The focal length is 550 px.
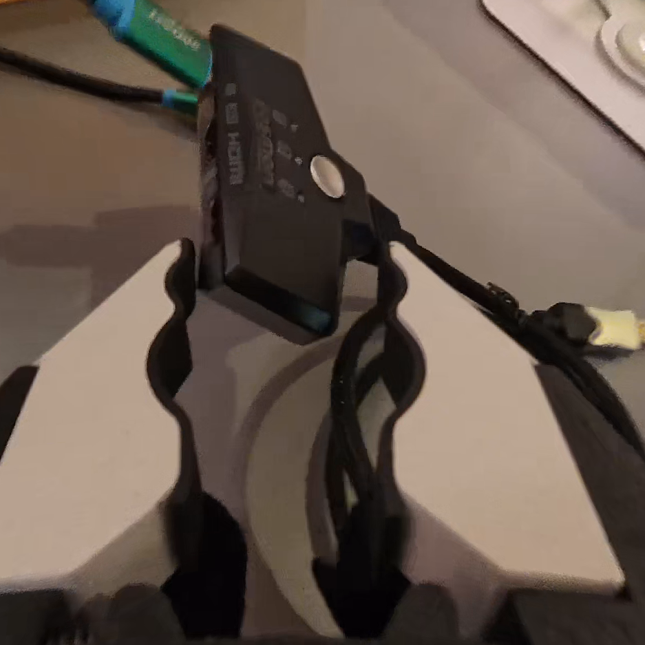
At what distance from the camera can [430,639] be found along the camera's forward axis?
0.189 feet

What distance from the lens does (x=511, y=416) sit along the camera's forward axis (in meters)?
0.085

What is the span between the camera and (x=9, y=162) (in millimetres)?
238

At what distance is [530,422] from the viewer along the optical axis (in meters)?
0.084

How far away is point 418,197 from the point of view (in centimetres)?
28.8

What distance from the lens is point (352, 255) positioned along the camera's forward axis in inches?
6.65

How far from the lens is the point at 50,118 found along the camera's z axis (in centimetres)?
25.4

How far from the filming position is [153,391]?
0.086 metres

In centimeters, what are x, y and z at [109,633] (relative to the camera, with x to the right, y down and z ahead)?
(-2.3, 3.3, 5.9)

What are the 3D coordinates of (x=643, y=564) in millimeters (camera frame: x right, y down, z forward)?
(36, 27, 66)

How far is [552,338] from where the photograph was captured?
0.812 feet

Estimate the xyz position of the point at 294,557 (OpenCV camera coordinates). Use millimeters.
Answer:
(-10, 81, 195)
